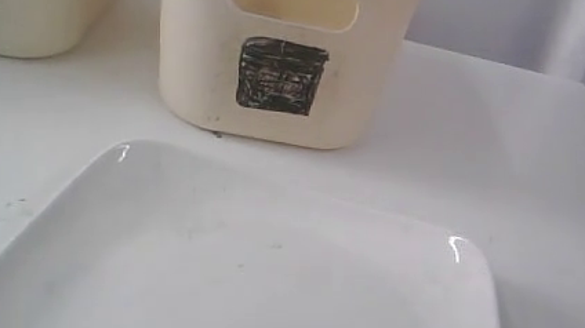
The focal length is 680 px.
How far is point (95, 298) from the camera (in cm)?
33.5
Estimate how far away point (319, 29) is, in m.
0.421
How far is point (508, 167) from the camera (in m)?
0.536
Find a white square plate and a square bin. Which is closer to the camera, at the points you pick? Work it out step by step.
White square plate: pixel (188, 310), depth ~ 34.2 cm
Square bin: pixel (284, 35), depth ~ 42.4 cm
Compare the depths: 34.2 < 42.4
Answer: white square plate
